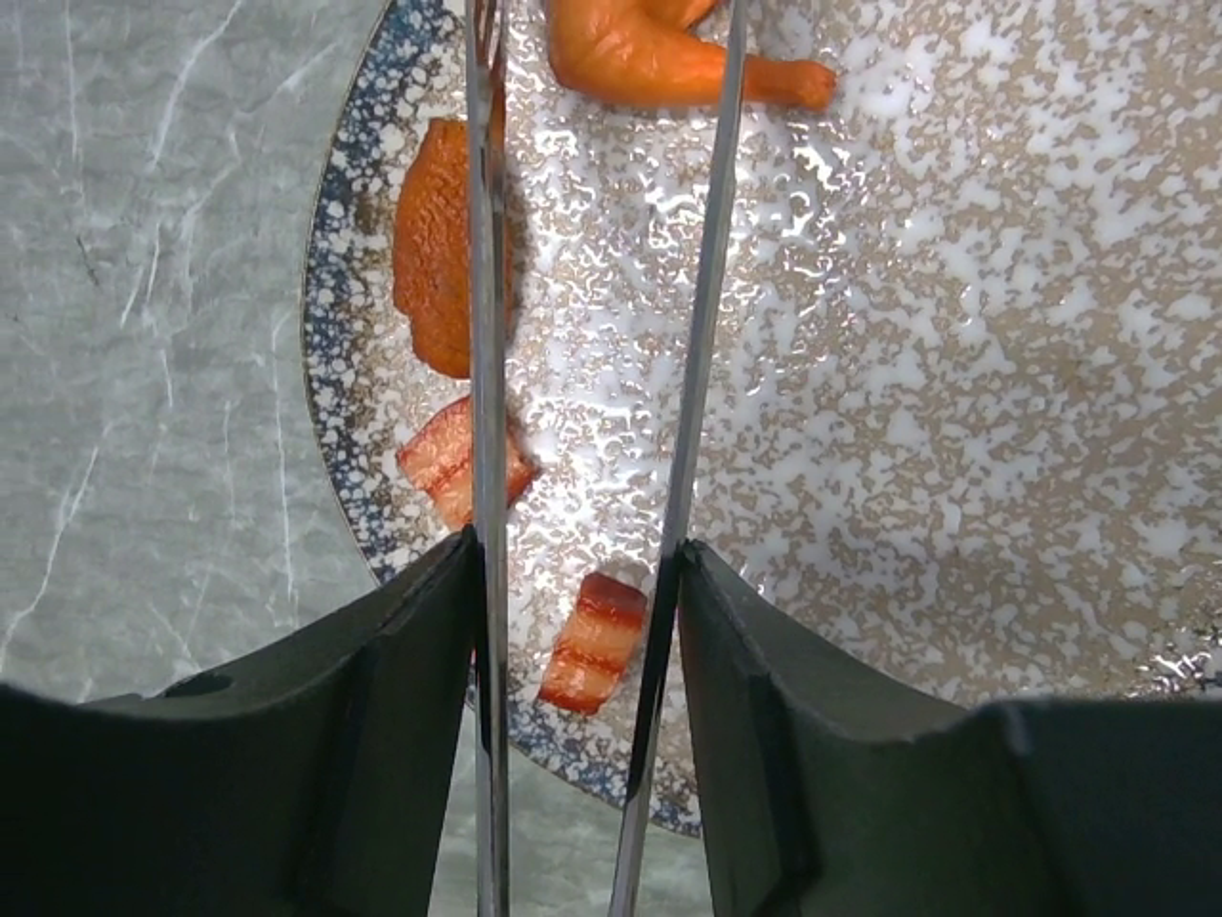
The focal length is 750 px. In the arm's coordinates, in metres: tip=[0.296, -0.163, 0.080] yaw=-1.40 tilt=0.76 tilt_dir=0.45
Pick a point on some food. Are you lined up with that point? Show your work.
Food: at (600, 635)
Going straight down, the gripper lands at: (644, 493)
Error right in the picture: about -0.007 m
Error up in the picture: about -0.036 m
Picture right, in the arm's axes = (cos(yaw), sin(yaw)) = (cos(-1.40), sin(-1.40)) = (0.170, -0.985)
Picture up, in the arm's axes = (-sin(yaw), cos(yaw)) = (0.985, 0.170)
Move = error right * picture right + error up * picture up = -0.007 * (0.170, -0.985) + (-0.036) * (0.985, 0.170) = (-0.037, 0.001) m
Goal = tip + move = (0.296, -0.163) + (-0.037, 0.001) = (0.259, -0.162) m
Length of the move = sqrt((-0.037)^2 + 0.001^2) = 0.037 m
Lined up (within 0.02 m)? 0.037 >= 0.02, so no
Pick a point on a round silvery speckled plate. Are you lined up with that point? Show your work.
Round silvery speckled plate: at (961, 463)
Going straight down, the gripper lands at: (644, 493)
Error right in the picture: about 0.080 m
Error up in the picture: about 0.014 m
Picture right, in the arm's axes = (cos(yaw), sin(yaw)) = (cos(-1.40), sin(-1.40)) = (0.170, -0.985)
Picture up, in the arm's axes = (-sin(yaw), cos(yaw)) = (0.985, 0.170)
Move = error right * picture right + error up * picture up = 0.080 * (0.170, -0.985) + 0.014 * (0.985, 0.170) = (0.027, -0.076) m
Goal = tip + move = (0.296, -0.163) + (0.027, -0.076) = (0.323, -0.239) m
Length of the move = sqrt(0.027^2 + (-0.076)^2) = 0.081 m
Lined up (within 0.02 m)? 0.081 >= 0.02, so no
